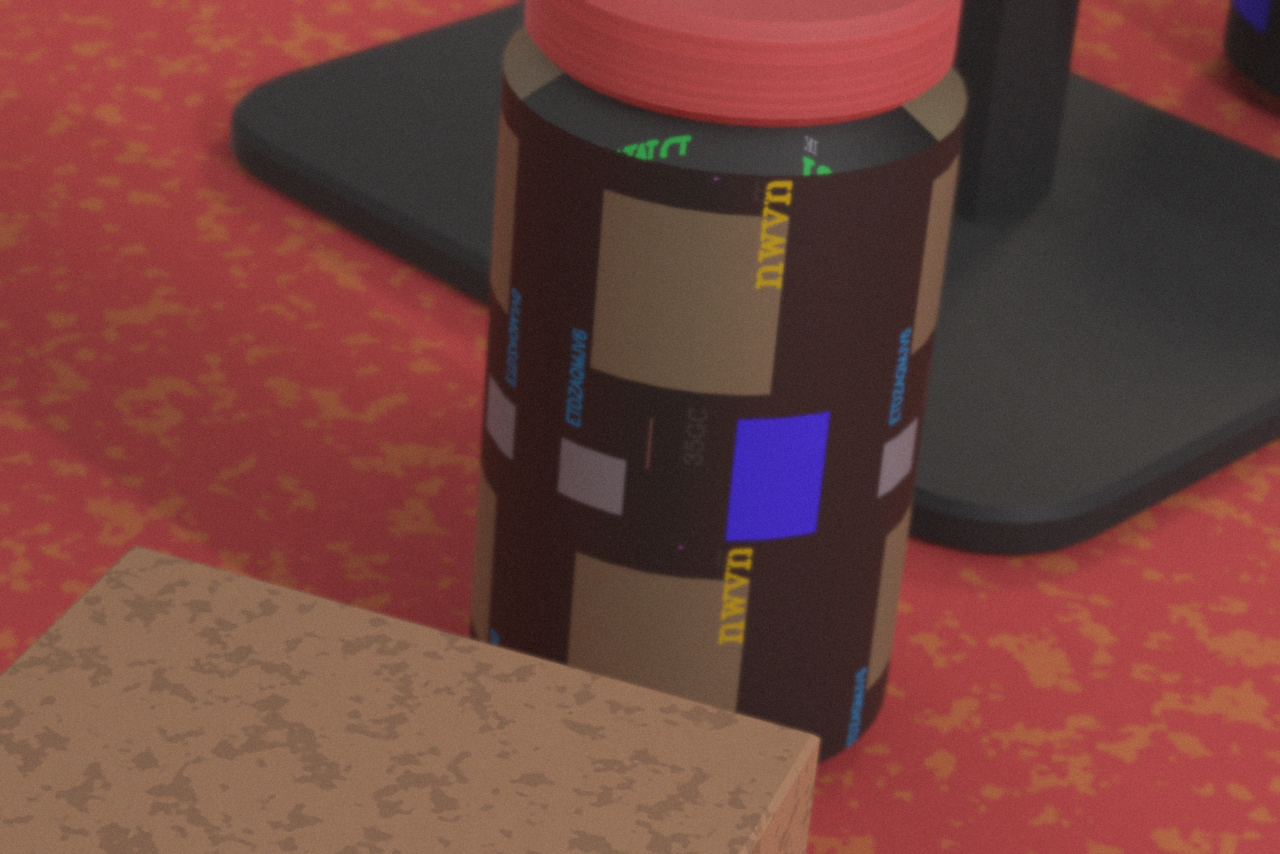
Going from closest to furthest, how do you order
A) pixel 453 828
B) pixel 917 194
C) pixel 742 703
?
pixel 453 828 → pixel 917 194 → pixel 742 703

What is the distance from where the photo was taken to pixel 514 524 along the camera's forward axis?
47.6cm

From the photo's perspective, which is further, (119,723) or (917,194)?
(917,194)

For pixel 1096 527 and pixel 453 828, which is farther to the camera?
pixel 1096 527

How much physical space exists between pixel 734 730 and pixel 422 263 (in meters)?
0.282

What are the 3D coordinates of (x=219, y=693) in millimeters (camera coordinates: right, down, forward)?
(-46, 29, 358)

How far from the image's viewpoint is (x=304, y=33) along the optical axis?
72.9 centimetres

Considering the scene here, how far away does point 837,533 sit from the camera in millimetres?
467

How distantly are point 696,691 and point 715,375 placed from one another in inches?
2.06

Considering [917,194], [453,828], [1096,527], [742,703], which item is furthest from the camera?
[1096,527]

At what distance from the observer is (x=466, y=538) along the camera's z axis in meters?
0.549

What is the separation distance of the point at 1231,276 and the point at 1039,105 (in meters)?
0.051

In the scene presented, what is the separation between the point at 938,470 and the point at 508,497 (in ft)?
0.362

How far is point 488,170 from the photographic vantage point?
65.1cm

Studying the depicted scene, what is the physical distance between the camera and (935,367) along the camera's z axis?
59.3cm

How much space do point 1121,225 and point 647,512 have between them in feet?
0.723

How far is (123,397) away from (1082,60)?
0.882 ft

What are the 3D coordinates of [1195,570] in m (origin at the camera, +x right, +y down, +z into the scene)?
(0.095, 0.025, 0.557)

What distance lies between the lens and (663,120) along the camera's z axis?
0.435 meters

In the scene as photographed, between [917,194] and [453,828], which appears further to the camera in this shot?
[917,194]

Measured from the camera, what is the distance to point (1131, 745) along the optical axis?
1.674ft

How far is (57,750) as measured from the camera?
1.138 ft

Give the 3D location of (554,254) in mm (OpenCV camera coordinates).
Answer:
(-12, -24, 450)
